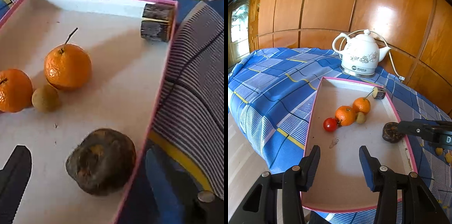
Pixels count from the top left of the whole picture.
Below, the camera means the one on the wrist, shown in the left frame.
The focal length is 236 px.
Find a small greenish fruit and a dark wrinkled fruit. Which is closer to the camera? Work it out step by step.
Small greenish fruit: pixel (46, 98), depth ≈ 19.1 cm
Dark wrinkled fruit: pixel (100, 160), depth ≈ 14.4 cm
Depths: 14.4 < 19.1
Answer: dark wrinkled fruit
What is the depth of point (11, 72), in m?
0.195
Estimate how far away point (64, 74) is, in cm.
19.1
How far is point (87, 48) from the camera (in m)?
0.236
